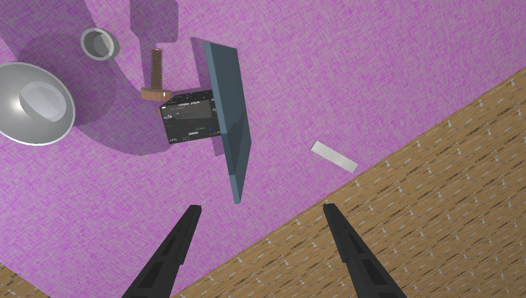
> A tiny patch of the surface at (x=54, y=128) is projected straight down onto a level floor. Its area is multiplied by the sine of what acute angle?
Roughly 47°.
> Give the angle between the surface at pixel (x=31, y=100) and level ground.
Roughly 0°.
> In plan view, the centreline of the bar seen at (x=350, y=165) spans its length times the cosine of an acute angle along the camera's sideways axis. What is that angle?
Roughly 31°.
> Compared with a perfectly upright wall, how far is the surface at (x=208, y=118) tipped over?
Roughly 90°.
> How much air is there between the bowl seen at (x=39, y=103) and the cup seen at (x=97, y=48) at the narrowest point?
Roughly 2.3 in.
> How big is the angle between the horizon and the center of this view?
Roughly 69°.
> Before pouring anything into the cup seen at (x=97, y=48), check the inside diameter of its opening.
Roughly 1.5 in.
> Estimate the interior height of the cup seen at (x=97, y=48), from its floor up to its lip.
Roughly 1.1 in.
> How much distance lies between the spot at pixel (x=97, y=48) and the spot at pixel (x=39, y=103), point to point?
Roughly 5.5 in.
